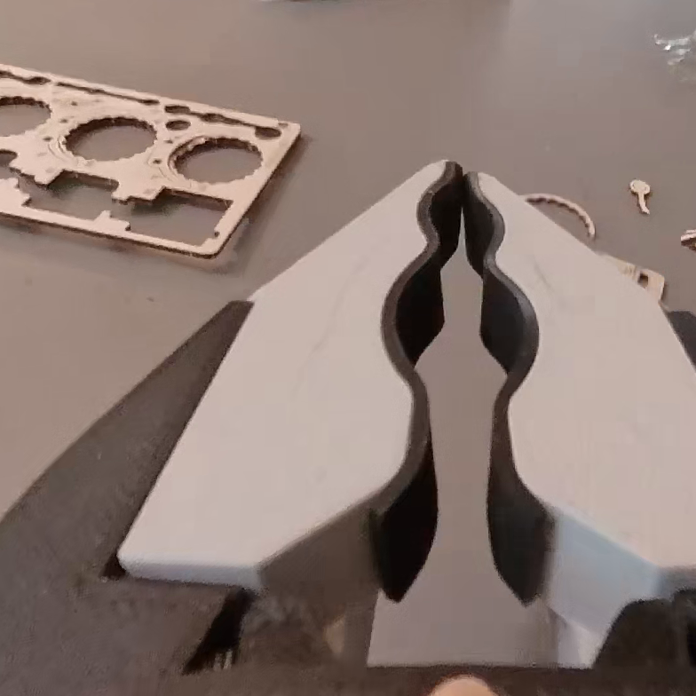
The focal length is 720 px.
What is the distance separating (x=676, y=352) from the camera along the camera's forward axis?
0.08 meters

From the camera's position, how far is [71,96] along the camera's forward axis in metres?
0.32

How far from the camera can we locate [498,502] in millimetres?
80

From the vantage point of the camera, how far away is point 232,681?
5.9 centimetres

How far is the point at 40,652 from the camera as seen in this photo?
0.07m

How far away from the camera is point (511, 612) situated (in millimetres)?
189

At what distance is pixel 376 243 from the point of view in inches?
4.23

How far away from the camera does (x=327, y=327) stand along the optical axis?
0.09 m

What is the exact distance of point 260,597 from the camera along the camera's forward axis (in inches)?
2.72
